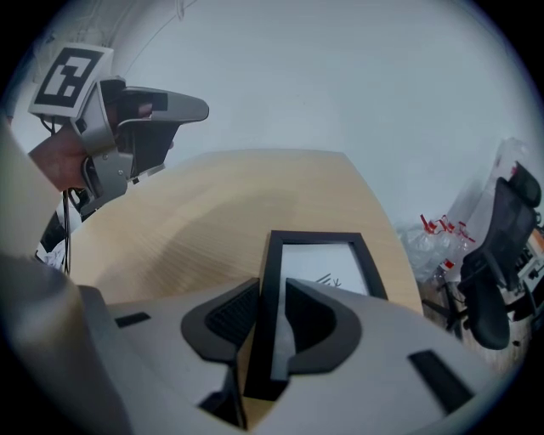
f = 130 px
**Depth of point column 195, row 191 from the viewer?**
11.7 in

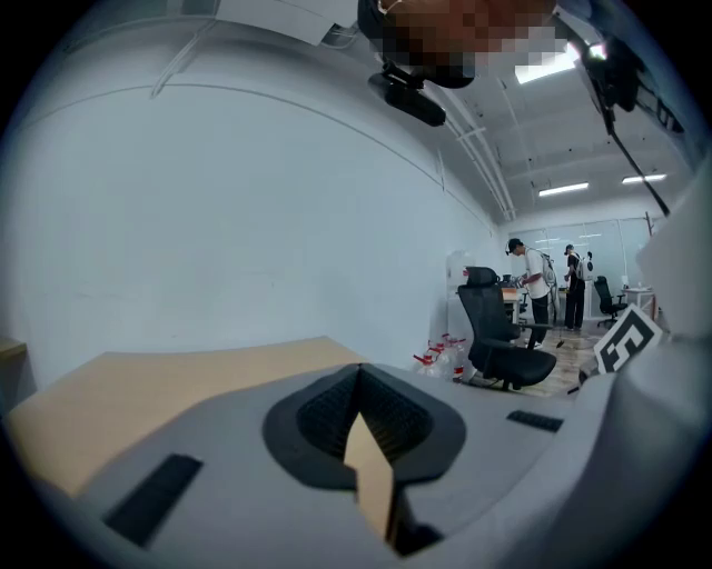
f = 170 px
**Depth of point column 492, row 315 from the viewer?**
42.1 in

